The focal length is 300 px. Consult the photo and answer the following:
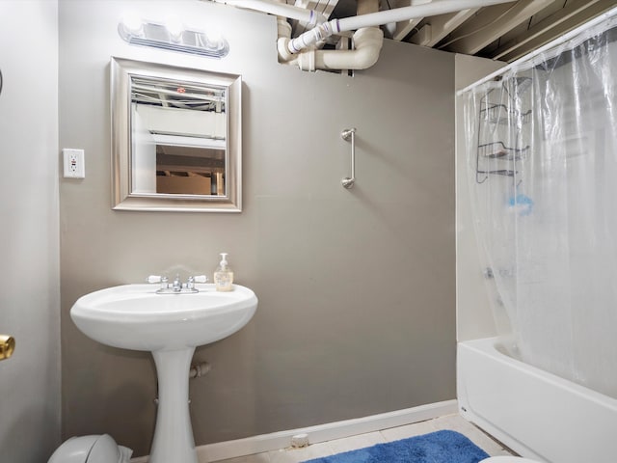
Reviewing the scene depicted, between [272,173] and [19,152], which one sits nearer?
[19,152]

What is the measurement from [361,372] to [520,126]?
1510 millimetres

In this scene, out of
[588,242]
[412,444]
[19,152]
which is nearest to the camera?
[19,152]

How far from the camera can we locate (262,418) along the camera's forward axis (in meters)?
1.49

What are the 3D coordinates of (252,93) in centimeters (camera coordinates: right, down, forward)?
(-27, -67, 147)

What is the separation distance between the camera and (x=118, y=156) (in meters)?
1.28

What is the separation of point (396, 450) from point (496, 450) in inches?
19.7

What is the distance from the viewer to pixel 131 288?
1.27 m

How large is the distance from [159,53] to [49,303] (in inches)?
44.3

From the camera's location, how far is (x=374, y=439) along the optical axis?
1595mm

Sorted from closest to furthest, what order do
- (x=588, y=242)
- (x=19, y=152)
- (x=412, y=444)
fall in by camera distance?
(x=19, y=152)
(x=588, y=242)
(x=412, y=444)

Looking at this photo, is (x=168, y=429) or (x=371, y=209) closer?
(x=168, y=429)

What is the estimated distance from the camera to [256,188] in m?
1.49

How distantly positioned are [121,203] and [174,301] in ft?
1.57

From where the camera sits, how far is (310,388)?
1566 mm

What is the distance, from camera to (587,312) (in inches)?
51.0

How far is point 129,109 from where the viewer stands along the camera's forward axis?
4.26 ft

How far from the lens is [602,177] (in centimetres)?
122

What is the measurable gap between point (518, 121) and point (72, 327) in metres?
2.25

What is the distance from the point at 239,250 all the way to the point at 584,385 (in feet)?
5.34

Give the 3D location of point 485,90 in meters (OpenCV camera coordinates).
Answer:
(0.98, -0.79, 1.69)

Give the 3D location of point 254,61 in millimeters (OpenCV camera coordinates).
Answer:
(-258, -821, 1463)
